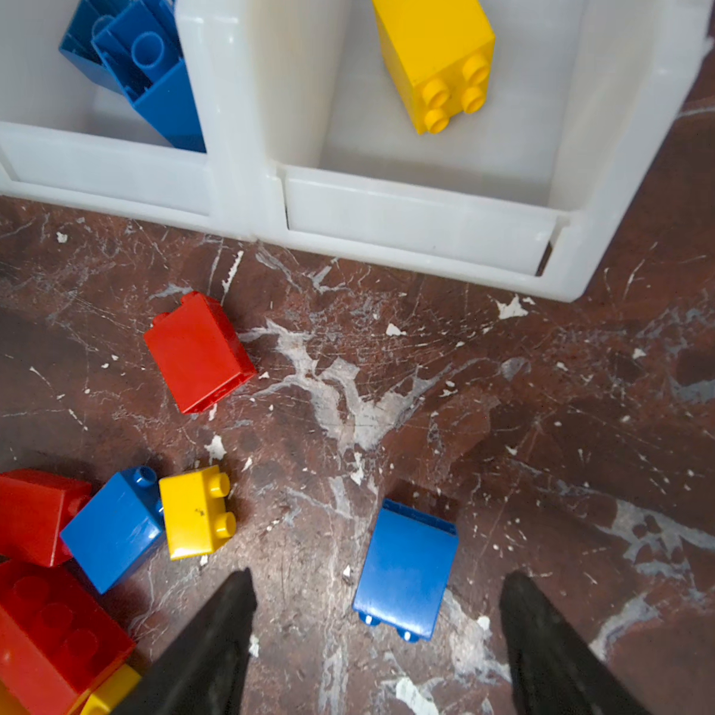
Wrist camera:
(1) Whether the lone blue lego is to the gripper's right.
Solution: Yes.
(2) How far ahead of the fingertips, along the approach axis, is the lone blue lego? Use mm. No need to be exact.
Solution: 43 millimeters.
